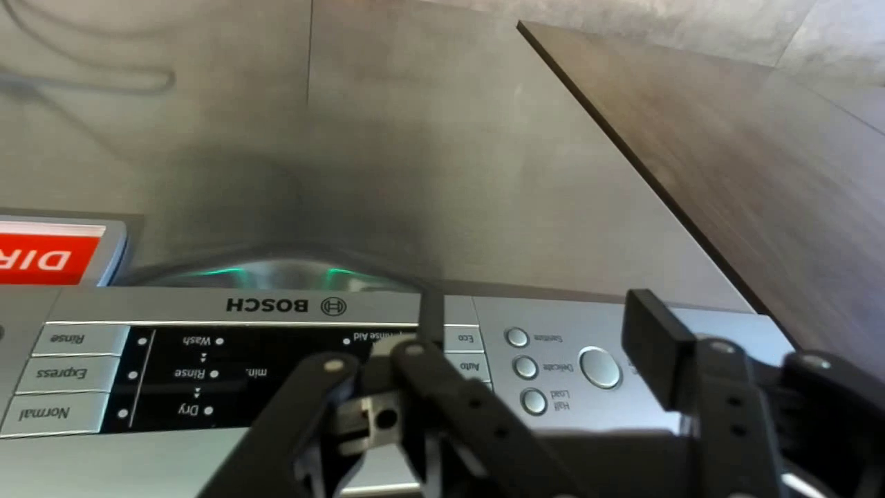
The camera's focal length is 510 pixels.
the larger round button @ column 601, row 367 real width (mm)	23
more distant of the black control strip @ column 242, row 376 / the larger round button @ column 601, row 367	larger round button
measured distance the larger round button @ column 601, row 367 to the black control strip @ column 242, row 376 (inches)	6.5
